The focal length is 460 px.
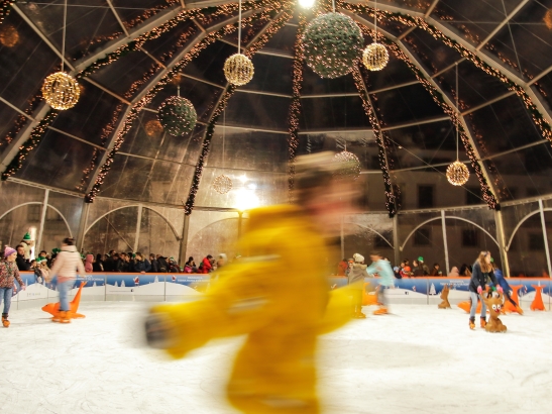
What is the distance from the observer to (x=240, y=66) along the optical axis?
9587 millimetres

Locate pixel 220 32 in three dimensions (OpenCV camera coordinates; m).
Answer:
(-1.77, -5.62, 14.91)

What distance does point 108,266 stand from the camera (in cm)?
1573

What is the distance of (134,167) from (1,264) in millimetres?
9764

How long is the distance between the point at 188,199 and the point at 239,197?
209cm

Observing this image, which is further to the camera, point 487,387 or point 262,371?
point 487,387

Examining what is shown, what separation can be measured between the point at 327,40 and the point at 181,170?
1239 centimetres

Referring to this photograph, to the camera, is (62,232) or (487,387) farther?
(62,232)

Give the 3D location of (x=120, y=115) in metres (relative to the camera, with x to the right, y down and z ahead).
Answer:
(-5.55, -3.28, 16.82)

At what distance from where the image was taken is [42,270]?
1235 cm

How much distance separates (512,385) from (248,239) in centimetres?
393

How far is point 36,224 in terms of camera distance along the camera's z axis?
15422mm

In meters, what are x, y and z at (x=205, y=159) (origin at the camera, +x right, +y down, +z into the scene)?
(-2.84, -1.94, 18.74)

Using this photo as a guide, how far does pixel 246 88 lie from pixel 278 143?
2.58 metres

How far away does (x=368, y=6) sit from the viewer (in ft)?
45.2

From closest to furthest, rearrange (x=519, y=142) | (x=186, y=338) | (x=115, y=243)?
(x=186, y=338) < (x=519, y=142) < (x=115, y=243)

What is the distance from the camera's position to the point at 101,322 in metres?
9.23

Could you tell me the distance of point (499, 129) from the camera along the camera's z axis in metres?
15.4

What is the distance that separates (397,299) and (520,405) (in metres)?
11.5

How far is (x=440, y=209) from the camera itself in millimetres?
17906

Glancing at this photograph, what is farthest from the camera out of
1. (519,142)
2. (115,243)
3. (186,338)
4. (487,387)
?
(115,243)

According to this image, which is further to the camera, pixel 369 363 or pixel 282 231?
pixel 369 363

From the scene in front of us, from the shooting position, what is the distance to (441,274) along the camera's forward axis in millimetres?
17307
